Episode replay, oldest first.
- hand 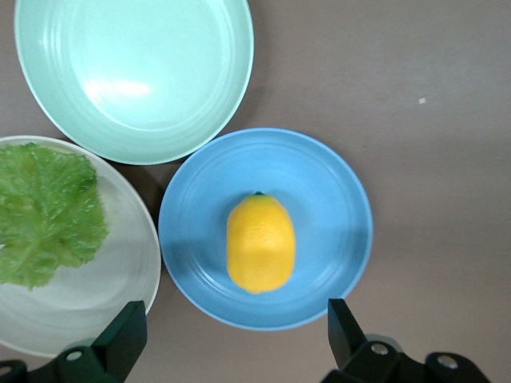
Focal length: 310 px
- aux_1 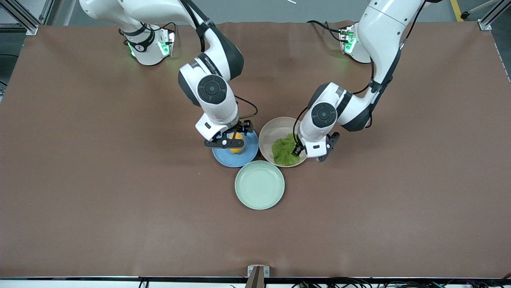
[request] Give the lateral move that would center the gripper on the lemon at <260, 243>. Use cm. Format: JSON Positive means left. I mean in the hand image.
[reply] {"left_cm": -1.4}
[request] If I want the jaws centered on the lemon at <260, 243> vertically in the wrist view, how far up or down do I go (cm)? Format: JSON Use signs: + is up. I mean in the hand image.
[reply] {"up_cm": 0.8}
